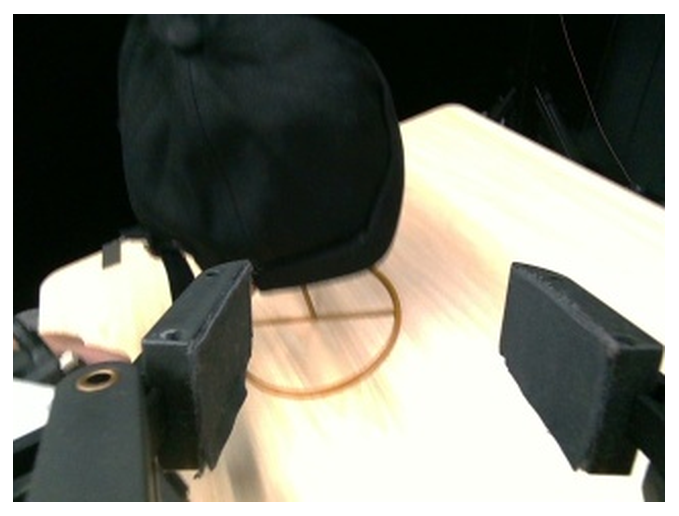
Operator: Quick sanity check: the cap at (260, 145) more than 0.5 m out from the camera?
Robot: No
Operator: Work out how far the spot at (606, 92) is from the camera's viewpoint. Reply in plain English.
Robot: The spot at (606, 92) has a depth from the camera of 1.300 m.
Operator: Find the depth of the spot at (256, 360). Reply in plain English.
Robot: The camera is separated from the spot at (256, 360) by 0.383 m.
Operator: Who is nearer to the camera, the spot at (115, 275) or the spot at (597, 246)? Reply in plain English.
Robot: Of the two, the spot at (115, 275) and the spot at (597, 246), the one nearest the camera is the spot at (597, 246).
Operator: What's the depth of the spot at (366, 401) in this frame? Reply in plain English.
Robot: Measured from the camera, the spot at (366, 401) is 0.336 m away.
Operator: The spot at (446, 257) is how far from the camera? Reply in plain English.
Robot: The z-distance from the camera to the spot at (446, 257) is 0.424 m.
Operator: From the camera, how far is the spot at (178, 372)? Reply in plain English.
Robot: The camera depth at the spot at (178, 372) is 0.068 m.
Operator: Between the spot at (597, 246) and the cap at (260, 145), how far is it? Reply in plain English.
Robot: The cap at (260, 145) and the spot at (597, 246) sit about 0.330 m from each other.
